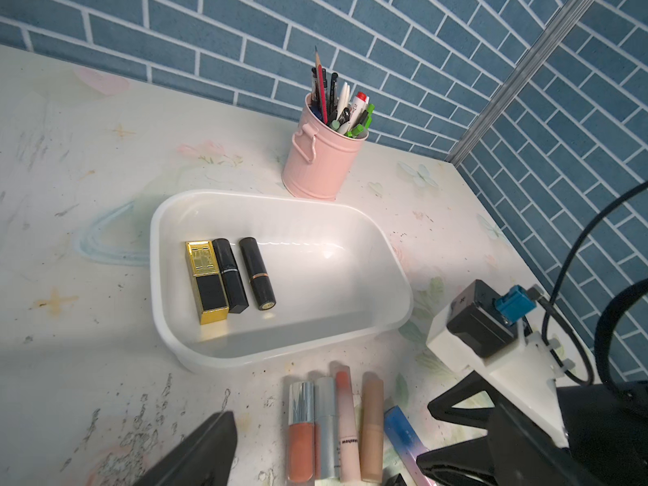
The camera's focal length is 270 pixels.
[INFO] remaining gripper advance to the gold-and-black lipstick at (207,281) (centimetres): 15.6
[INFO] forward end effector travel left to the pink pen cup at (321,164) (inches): 12.8
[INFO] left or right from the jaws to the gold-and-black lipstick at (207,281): left
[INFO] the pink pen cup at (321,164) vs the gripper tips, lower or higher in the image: higher
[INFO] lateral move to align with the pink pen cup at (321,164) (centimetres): 5.5 left
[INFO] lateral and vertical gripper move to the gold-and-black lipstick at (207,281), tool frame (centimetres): 14.4 left, then 4.3 down
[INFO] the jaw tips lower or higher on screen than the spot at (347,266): lower
